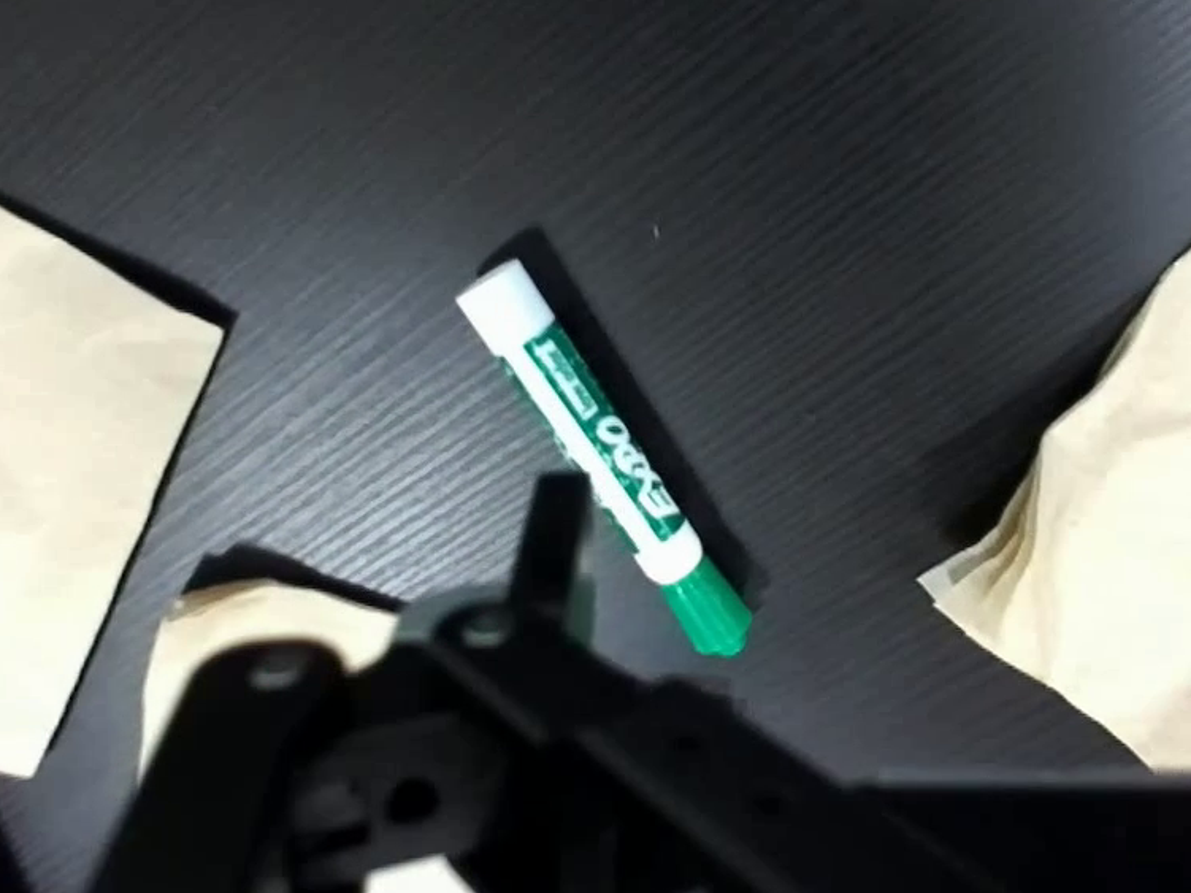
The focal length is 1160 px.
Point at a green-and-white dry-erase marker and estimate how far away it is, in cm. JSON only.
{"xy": [503, 305], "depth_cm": 28.5}
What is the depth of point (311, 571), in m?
0.333
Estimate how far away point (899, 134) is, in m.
0.279
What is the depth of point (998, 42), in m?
0.271
